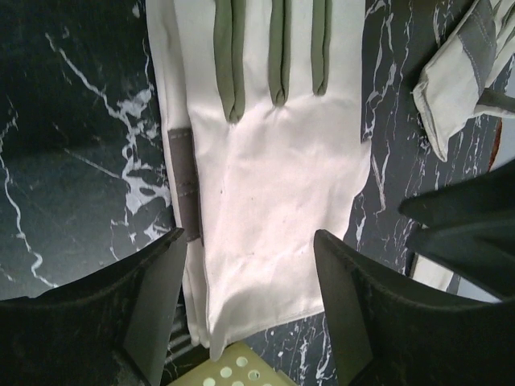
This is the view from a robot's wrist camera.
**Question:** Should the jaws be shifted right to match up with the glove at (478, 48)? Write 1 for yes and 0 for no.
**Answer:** 1

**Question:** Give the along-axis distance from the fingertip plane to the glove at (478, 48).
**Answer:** 11.4 in

